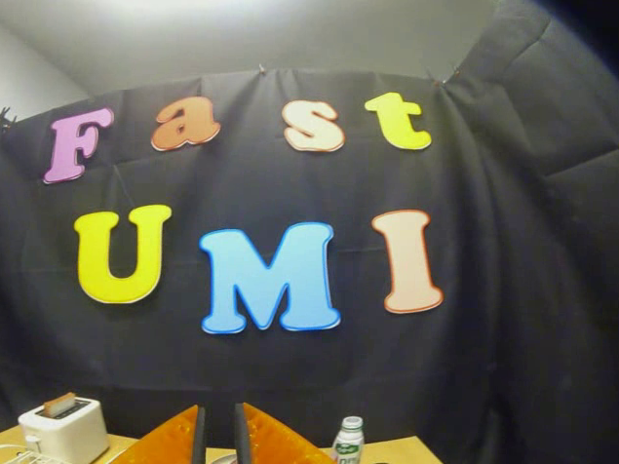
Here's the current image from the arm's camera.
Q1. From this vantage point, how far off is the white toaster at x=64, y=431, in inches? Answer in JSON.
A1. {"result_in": 14.5}

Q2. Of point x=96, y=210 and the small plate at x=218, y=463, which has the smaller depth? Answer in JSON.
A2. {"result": "small plate at x=218, y=463"}

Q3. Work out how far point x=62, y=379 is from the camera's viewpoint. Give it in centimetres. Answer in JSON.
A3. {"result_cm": 63.6}

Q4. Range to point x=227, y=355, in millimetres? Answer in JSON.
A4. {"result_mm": 730}

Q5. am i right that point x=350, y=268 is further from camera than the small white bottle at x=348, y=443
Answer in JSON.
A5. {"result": true}

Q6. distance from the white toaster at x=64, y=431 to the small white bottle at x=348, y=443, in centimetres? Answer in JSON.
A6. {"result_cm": 56.4}

